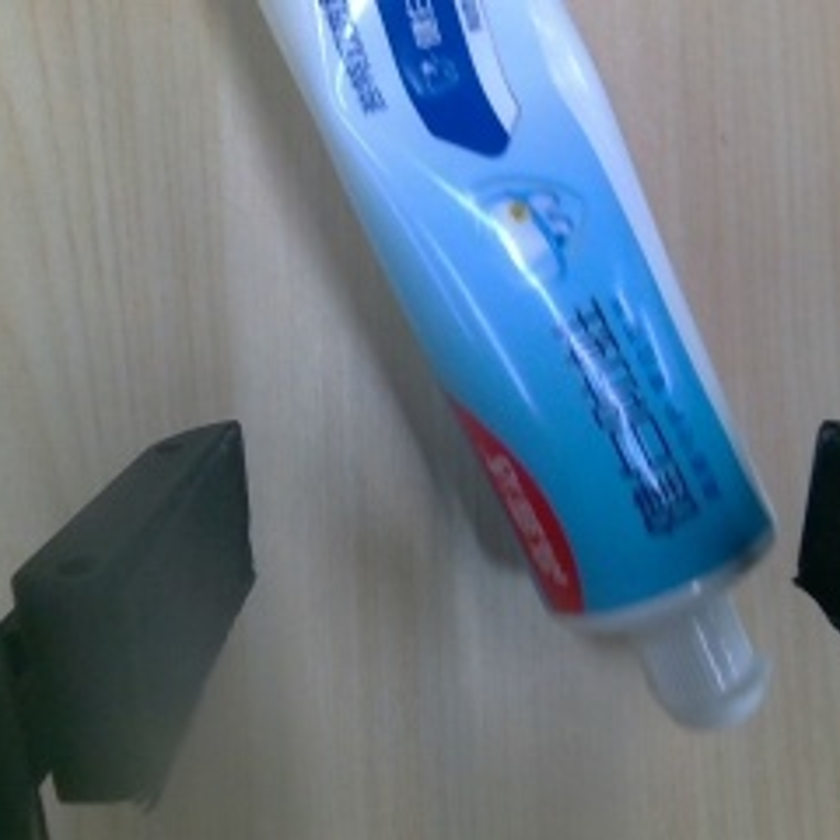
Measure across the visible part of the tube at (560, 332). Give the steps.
Actual size ~ 3.5 cm
Opposite edges: (443, 387), (675, 280)
Apparent size = sqrt((675 - 443)**2 + (387 - 280)**2) = 255 px
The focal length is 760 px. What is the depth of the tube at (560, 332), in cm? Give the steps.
Distance = focal length * actual size / apparent size = 760 * 3.5 / 255 = 10.4 cm
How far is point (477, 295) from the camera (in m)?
0.10
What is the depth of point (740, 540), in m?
0.10
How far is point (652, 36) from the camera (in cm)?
13.8
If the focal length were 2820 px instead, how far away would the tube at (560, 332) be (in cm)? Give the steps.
Distance = focal length * actual size / apparent size = 2820 * 3.5 / 255 = 38.7 cm
